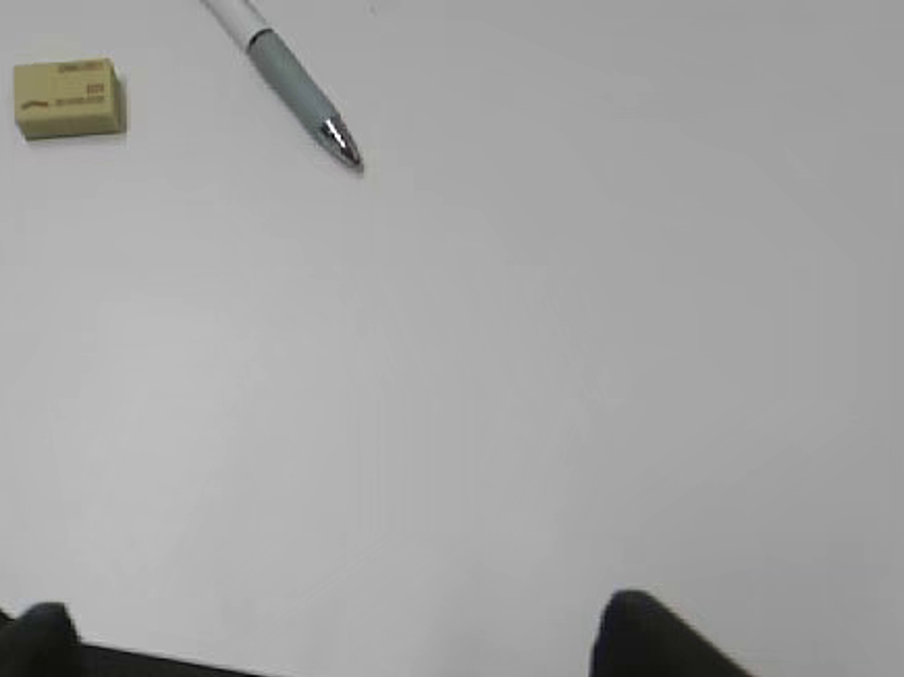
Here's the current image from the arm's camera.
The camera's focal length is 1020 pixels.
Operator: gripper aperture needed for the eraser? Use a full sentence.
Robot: The real width of the eraser is roughly 2 centimetres.
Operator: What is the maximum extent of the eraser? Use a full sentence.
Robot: At full length, the eraser measures close to 3 centimetres.
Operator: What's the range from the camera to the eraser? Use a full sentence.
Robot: The distance from the camera to the eraser is 33 centimetres.
